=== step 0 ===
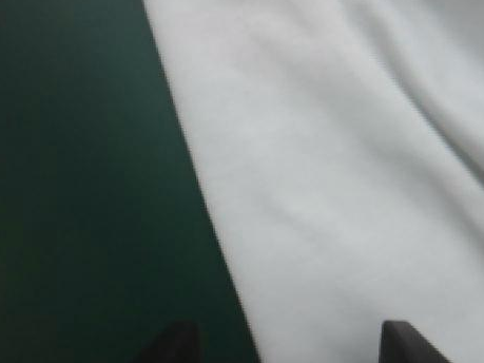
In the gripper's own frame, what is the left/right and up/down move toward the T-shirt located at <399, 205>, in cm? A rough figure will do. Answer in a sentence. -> To aim the arm at the T-shirt located at <399, 205>, jog it 3 cm to the right and 3 cm up.
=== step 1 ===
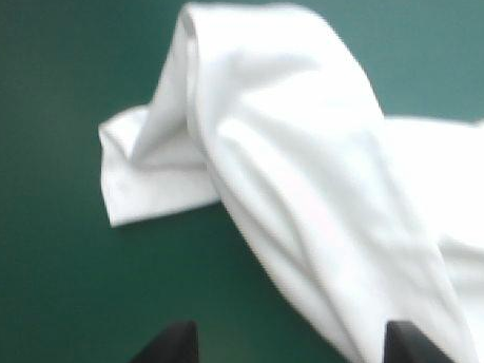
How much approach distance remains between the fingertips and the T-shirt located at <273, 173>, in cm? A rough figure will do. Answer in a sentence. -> The T-shirt located at <273, 173> lies ahead of the gripper tips, along the gripper axis, by 12 cm.
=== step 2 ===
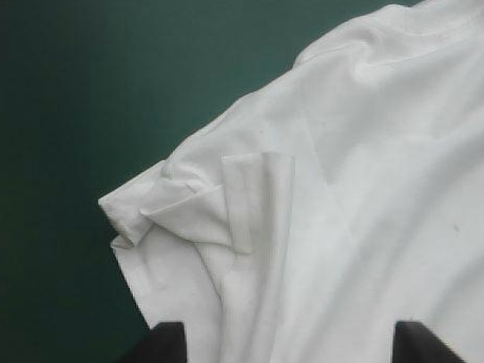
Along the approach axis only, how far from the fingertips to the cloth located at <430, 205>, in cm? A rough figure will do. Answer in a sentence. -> Depth-wise, along the approach, the cloth located at <430, 205> lies in front of the fingers by 25 cm.
